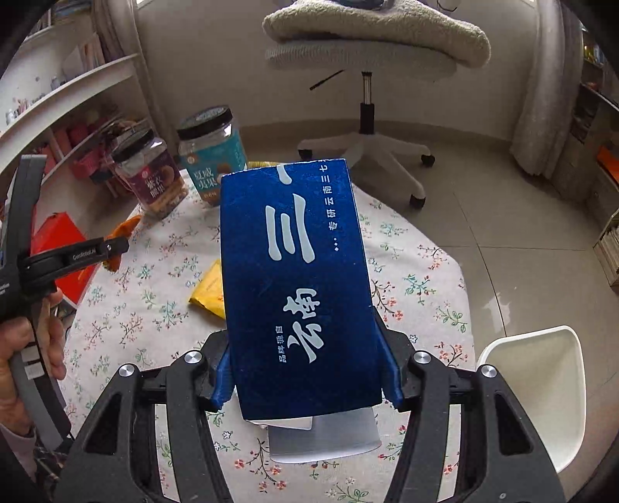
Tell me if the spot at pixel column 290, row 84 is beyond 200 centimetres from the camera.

No.

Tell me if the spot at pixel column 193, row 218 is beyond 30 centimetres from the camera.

Yes.

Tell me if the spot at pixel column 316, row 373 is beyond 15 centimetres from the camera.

No.

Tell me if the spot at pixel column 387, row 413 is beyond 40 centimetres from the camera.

No.

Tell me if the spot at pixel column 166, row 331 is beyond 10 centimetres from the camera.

Yes.

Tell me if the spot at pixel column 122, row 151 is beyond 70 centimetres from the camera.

No.

